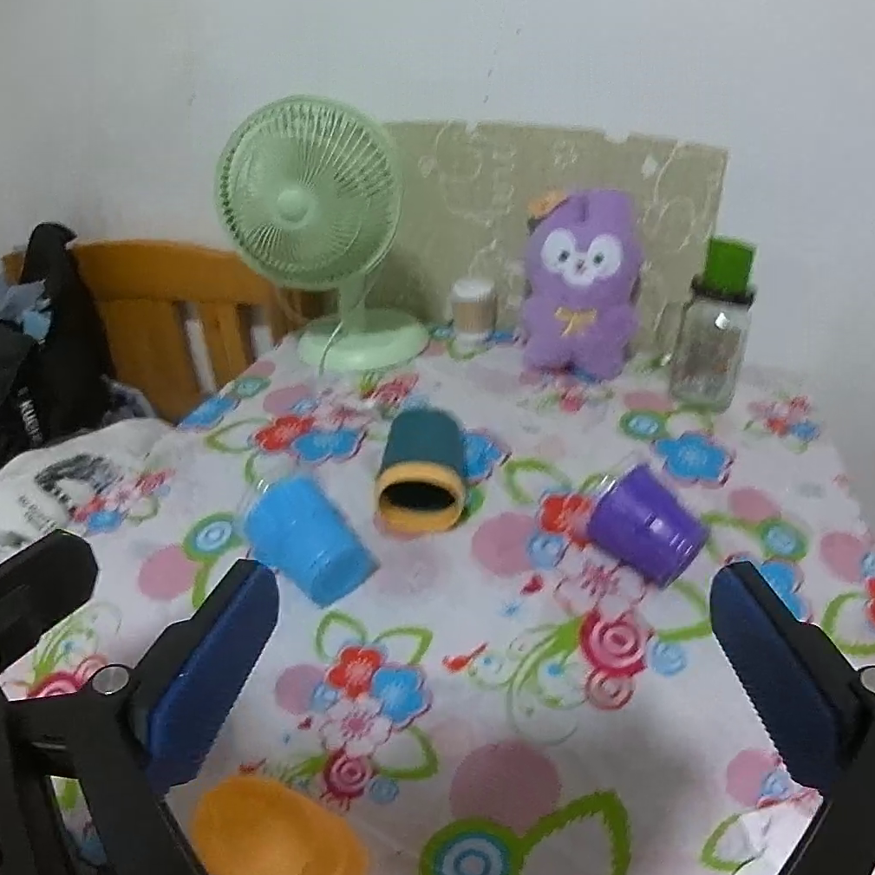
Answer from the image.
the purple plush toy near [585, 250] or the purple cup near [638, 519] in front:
The purple cup
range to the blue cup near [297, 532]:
33.0 cm
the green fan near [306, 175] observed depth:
47.8 cm
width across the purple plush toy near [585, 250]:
12.7 cm
